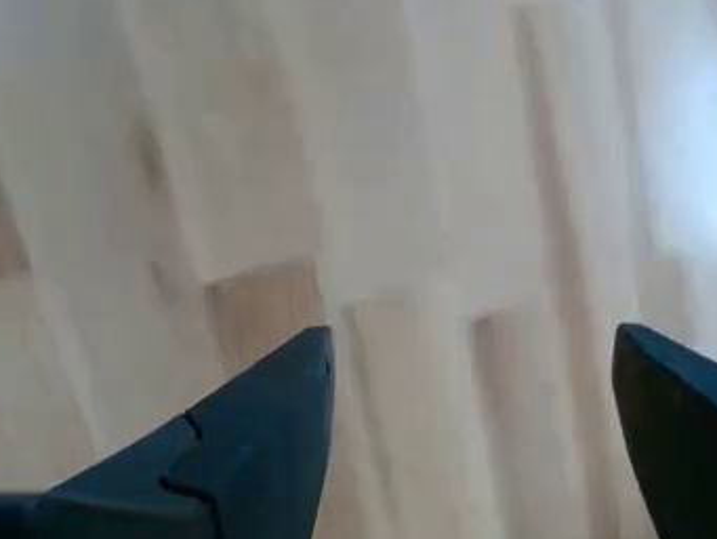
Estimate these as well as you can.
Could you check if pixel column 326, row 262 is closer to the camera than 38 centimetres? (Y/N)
Y.
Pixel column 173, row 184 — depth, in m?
0.217 metres.
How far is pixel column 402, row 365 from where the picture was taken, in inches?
10.2 inches.
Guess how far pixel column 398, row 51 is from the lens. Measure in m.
0.235 metres.
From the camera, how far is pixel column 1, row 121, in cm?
19.7 centimetres.
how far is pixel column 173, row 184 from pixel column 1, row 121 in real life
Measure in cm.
4.9 centimetres.
